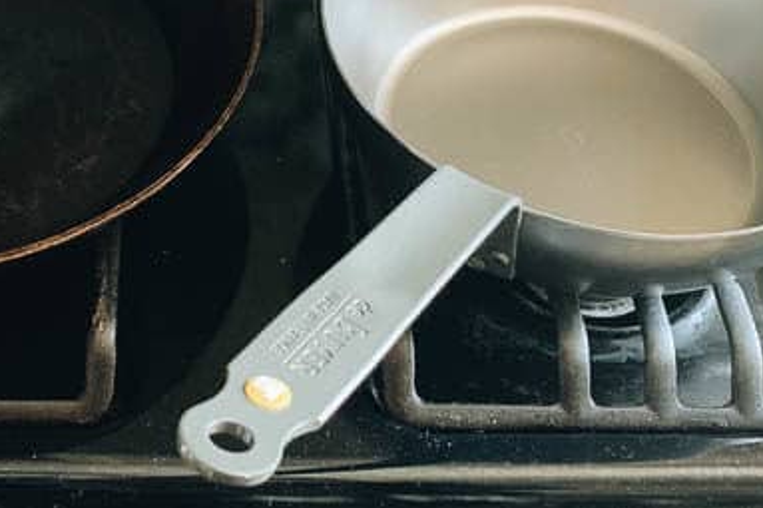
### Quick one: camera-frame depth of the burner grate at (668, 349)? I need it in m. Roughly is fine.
0.84 m

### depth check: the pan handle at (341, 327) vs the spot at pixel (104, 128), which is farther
The spot at pixel (104, 128)

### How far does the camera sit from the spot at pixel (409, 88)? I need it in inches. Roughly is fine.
40 in

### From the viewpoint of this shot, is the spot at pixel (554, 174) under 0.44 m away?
No

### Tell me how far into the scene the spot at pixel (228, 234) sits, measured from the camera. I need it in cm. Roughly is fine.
92 cm

